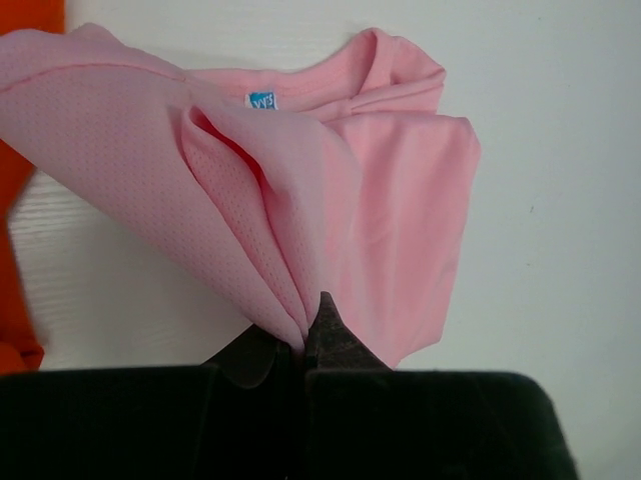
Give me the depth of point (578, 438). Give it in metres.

0.465 m.

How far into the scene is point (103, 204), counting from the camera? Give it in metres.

0.114 m.

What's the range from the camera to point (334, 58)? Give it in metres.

0.220 m.

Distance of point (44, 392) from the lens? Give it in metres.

0.032 m.

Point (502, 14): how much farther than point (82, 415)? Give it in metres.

0.252 m.

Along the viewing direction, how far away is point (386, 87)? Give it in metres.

0.233 m.

